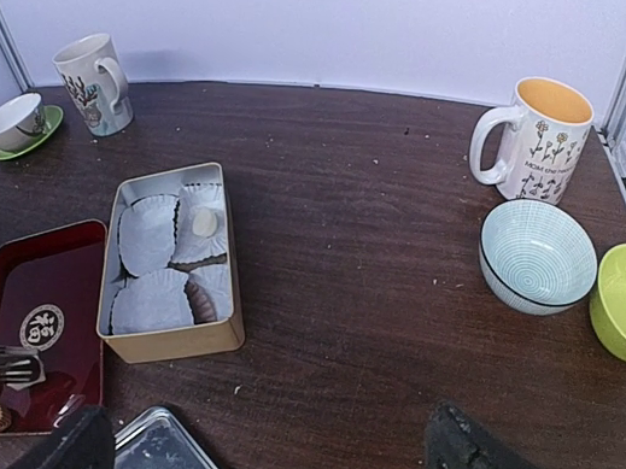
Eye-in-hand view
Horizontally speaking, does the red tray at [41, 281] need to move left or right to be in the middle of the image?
right
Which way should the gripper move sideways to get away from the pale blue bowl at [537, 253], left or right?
left
